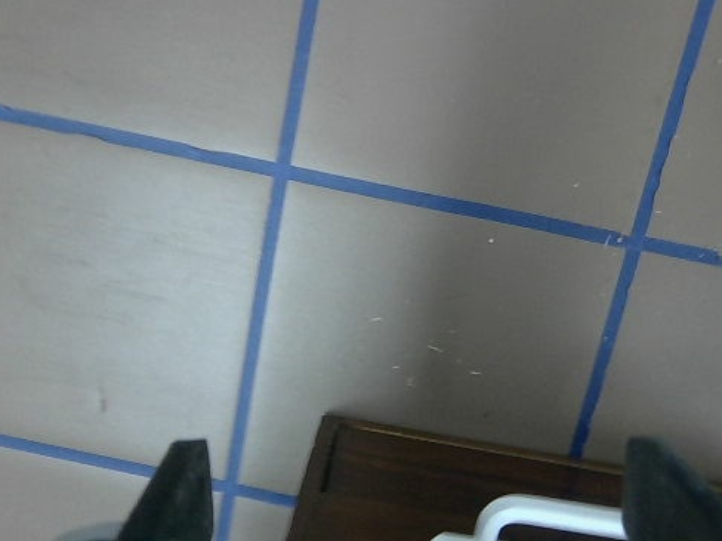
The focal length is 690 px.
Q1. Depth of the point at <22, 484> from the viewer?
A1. 0.522m from the camera.

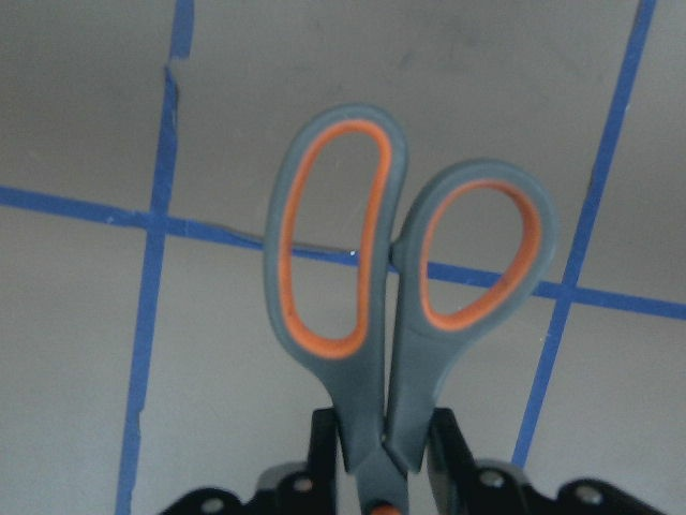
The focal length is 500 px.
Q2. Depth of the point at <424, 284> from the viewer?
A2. 0.138m from the camera.

